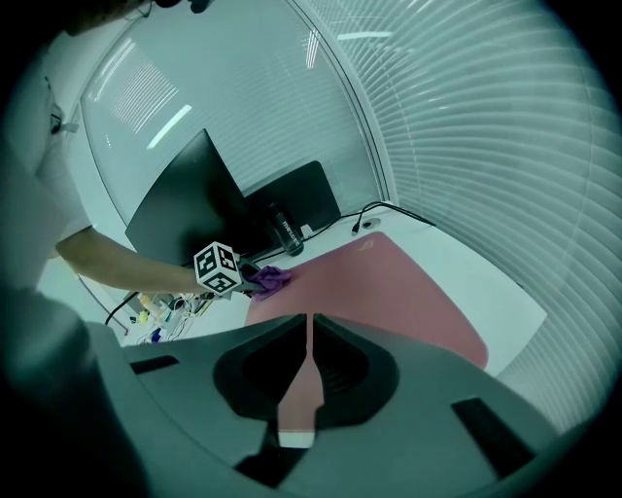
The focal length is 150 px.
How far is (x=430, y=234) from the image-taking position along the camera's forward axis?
1.021ft

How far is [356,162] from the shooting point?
0.510m

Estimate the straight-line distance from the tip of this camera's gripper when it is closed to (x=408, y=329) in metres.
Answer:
0.189

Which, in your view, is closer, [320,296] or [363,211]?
[320,296]

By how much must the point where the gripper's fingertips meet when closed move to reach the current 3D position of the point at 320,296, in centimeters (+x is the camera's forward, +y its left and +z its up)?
(21.7, -2.6, -6.1)

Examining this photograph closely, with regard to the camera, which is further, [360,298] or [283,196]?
[283,196]

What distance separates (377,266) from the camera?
319mm

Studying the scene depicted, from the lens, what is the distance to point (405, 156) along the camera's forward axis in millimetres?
382

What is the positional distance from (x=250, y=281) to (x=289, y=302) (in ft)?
0.383

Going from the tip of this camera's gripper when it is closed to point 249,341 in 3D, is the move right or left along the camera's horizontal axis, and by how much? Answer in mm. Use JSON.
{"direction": "left", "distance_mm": 21}

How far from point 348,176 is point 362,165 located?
0.070 metres

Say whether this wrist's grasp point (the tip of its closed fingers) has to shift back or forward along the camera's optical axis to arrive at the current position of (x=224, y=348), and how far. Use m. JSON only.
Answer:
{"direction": "back", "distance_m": 0.058}

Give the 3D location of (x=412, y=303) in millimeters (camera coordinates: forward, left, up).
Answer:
(212, -170, -98)

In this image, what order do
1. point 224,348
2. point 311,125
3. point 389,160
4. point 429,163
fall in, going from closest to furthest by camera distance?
point 224,348 < point 429,163 < point 311,125 < point 389,160

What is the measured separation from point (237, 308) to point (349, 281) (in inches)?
13.69

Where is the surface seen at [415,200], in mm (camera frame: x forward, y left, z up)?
(444, -363, 158)

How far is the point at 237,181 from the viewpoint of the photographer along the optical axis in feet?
1.616

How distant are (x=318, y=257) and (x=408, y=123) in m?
0.473

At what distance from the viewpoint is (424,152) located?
301 mm

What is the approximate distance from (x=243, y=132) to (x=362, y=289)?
606 mm

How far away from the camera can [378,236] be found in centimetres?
40.1

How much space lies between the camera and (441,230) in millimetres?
368

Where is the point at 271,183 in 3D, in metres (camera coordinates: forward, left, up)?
(0.454, 0.132, 0.205)

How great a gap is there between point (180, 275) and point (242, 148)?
0.452 m

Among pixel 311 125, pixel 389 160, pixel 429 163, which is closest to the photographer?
pixel 429 163

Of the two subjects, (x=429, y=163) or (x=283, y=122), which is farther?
(x=283, y=122)

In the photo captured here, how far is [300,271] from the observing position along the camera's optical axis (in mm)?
430
